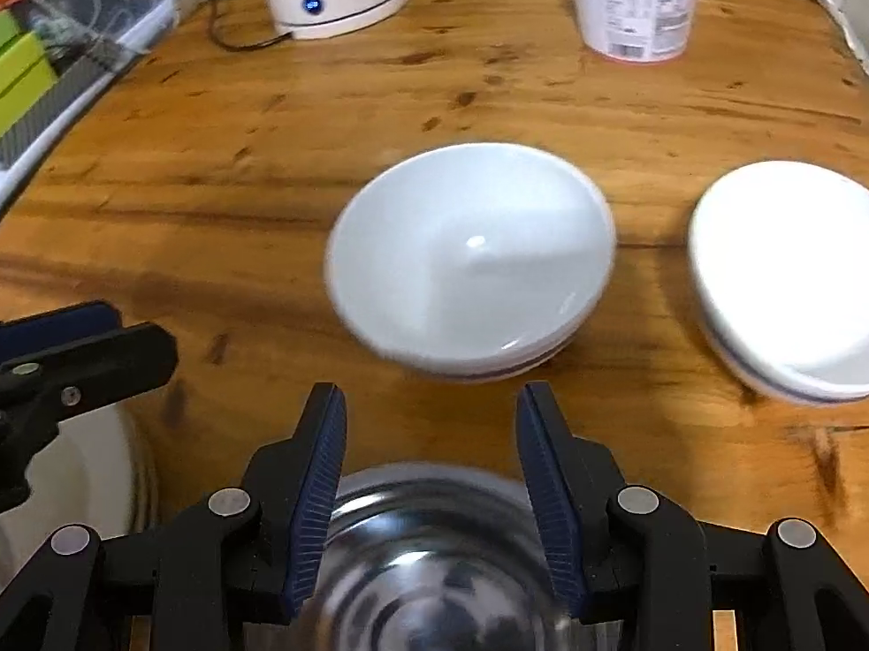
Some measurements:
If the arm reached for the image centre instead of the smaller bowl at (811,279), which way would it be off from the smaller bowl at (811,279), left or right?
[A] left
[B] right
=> A
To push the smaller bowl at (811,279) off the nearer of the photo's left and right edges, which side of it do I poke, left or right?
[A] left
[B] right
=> A
